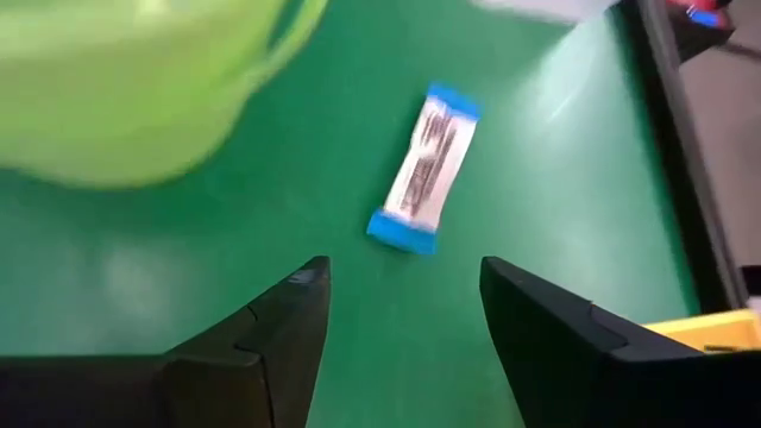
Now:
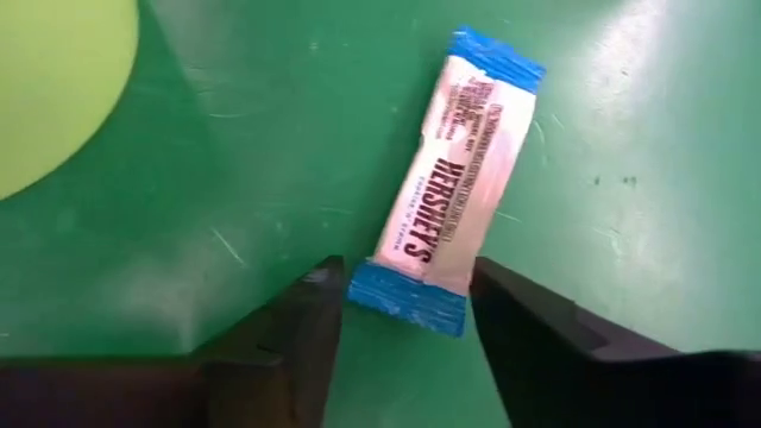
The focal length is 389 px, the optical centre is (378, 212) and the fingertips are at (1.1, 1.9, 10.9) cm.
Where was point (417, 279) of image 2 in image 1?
[407, 225]
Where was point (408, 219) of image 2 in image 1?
[402, 189]
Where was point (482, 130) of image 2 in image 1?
[444, 142]
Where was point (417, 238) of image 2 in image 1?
[408, 201]
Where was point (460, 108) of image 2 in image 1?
[432, 129]
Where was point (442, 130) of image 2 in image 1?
[422, 141]
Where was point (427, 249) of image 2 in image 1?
[414, 207]
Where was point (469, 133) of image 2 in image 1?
[437, 144]
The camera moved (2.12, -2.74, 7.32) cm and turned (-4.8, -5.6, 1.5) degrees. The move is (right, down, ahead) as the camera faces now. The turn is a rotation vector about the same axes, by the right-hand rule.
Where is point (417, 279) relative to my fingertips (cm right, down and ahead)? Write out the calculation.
In image 1: (407, 225)
Lens distortion: small
Corrected for the turn = (407, 225) rotated by (4.8, 5.6, -1.5) degrees = (446, 191)
Parallax in y = 191 − 279 = -88 px
Pixels from centre = 191 − 212 = -21 px
Depth = (focal length × move down − pixels from centre × move ahead) ÷ parallax = (389 × (-2.74) − (-21) × 7.32) ÷ (-88) = (-1065.86 − (-153.72)) ÷ (-88) = -912.14 ÷ (-88) = 10.4 cm
Right of the camera = (x − centre x) × depth ÷ focal length = (417 − 378) × 10.4 ÷ 389 = 1.0 cm
Down from the camera = (y − centre y) × depth ÷ focal length = (279 − 212) × 10.4 ÷ 389 = 1.8 cm
From the fingertips = (right, down, depth) − fingertips = (1.0, 1.8, 10.4) − (1.1, 1.9, 10.9) = (-0.1, -0.1, -0.5) cm
If I closed now, would that point be between the fingertips? yes
